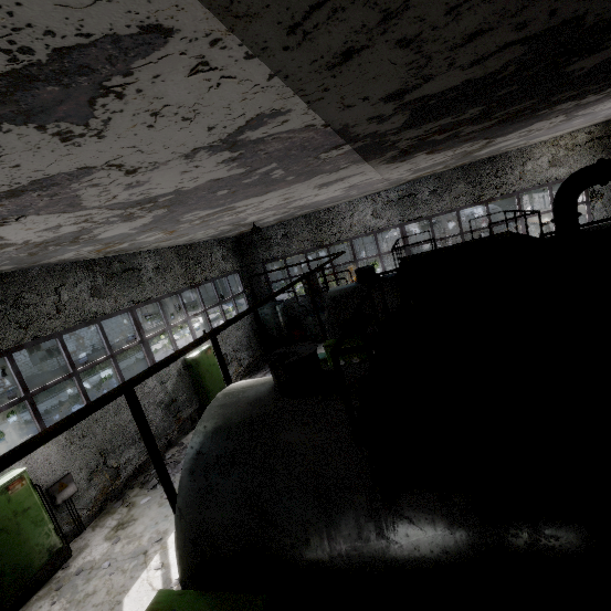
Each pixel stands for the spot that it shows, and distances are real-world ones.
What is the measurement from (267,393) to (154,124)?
3470 millimetres

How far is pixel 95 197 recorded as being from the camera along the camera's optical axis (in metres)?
4.76

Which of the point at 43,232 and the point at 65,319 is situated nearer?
the point at 43,232

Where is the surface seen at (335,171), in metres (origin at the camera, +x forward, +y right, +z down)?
(8.05, 0.69, -3.05)

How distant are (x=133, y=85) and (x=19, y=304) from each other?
9268 mm

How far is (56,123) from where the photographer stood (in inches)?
103

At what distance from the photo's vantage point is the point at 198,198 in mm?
6702

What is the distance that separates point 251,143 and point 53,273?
28.8ft

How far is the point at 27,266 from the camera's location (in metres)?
9.23

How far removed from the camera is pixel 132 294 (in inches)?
496

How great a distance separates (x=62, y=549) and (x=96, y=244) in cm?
725

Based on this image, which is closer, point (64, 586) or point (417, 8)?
point (417, 8)

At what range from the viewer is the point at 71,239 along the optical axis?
7200 millimetres

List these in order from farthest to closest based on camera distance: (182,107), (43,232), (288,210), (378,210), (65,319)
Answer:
(378,210)
(288,210)
(65,319)
(43,232)
(182,107)

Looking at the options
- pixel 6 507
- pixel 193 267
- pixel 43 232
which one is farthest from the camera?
pixel 193 267

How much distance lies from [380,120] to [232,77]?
290 centimetres

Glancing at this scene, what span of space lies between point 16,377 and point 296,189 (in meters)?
8.30

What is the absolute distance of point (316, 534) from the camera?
359 centimetres

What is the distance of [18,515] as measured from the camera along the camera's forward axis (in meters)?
7.86

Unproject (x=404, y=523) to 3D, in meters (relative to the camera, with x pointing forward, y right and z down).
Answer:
(3.30, 0.94, 2.06)

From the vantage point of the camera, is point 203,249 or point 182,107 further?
point 203,249

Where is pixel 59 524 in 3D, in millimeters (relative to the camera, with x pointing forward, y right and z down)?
(8978, -6111, 5437)

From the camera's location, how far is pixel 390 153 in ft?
25.1
